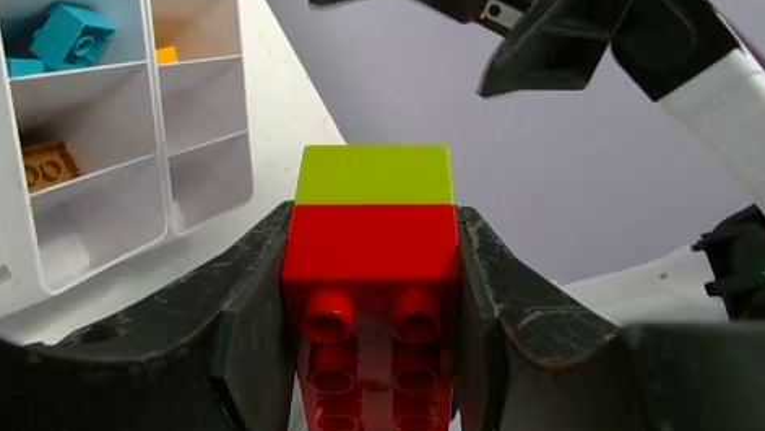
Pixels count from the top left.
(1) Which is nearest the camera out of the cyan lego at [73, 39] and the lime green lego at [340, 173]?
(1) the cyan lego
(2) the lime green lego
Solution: 2
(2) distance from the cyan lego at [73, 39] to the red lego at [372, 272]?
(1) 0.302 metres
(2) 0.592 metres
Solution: 1
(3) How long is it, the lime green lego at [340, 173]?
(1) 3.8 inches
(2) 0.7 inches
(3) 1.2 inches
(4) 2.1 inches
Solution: 3
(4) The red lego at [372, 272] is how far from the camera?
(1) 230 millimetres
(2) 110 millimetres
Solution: 2
